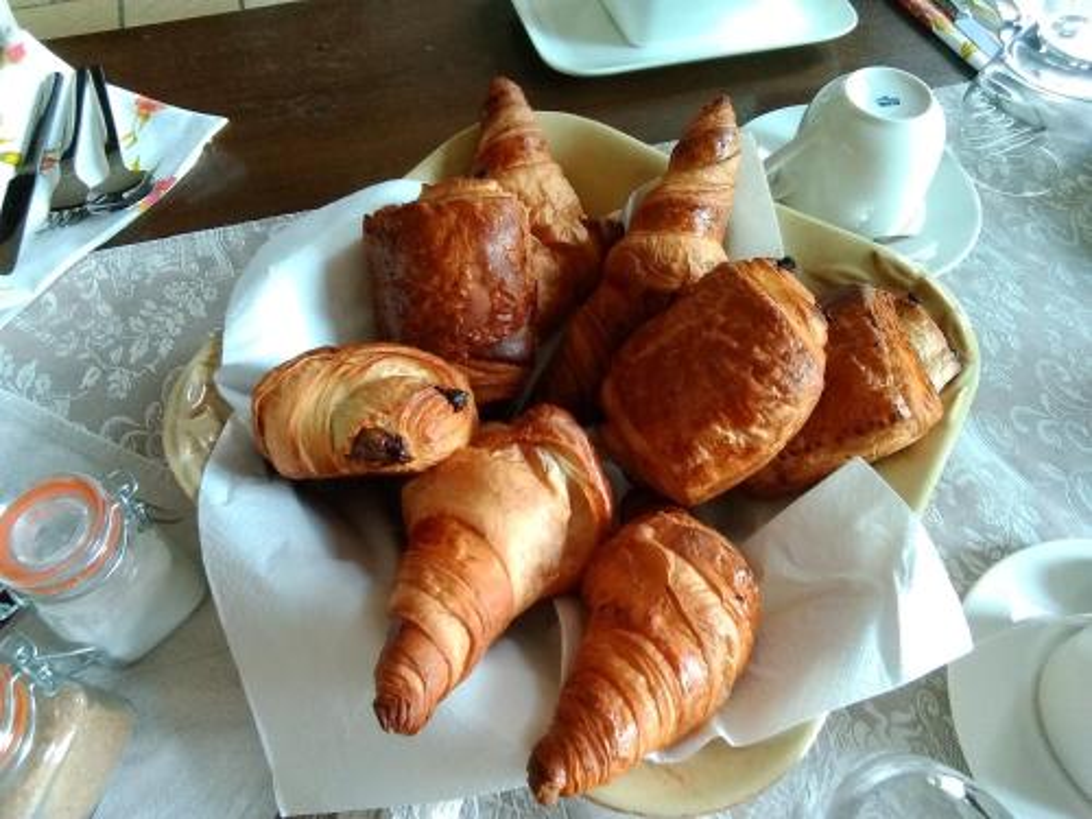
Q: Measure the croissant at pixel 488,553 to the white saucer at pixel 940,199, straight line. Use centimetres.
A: About 37.1 centimetres apart.
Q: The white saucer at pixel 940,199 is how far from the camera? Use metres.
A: About 0.734 metres.
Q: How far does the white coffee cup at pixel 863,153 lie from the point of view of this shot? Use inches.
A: That's 26.3 inches.
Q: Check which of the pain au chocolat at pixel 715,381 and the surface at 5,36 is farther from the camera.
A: The surface at 5,36 is the farther one.
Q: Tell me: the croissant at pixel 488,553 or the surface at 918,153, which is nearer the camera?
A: The croissant at pixel 488,553, by the look of it.
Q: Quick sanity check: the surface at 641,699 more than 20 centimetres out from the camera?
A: Yes.
